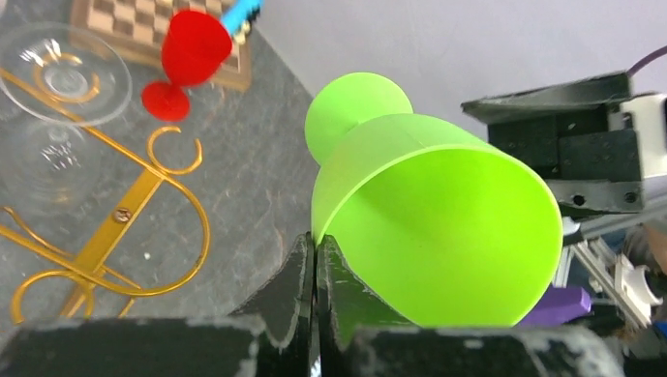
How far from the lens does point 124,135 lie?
0.599 meters

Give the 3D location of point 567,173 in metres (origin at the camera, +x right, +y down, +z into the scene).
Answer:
(0.177, -0.011, 0.320)

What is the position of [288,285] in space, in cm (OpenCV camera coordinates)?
(-1.1, 2.3, 9.8)

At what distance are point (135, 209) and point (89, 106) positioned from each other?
0.358 metres

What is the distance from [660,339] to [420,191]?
4.058 metres

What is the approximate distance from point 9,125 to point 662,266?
1549 millimetres

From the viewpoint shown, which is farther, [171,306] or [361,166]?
[171,306]

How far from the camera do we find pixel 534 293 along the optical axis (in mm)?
144

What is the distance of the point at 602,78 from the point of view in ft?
0.984

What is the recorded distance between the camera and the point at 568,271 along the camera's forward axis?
1.200 meters

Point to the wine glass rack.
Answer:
(120, 218)

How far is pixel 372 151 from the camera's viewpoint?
140 millimetres

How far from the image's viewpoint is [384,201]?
20.8 centimetres

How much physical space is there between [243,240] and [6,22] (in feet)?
1.469

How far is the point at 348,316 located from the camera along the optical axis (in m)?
0.079

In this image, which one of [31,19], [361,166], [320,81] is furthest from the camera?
[320,81]

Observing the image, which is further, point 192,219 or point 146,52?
point 146,52

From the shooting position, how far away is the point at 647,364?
2.705 m
